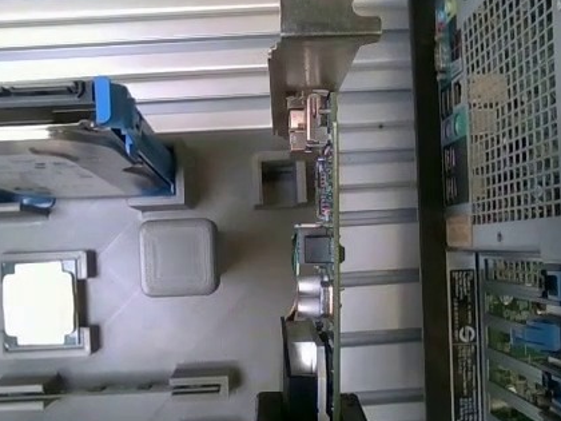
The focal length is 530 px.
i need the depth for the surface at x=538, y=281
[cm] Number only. 21.8
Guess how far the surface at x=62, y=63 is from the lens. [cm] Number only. 34.5
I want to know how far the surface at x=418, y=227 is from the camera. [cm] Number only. 34.5
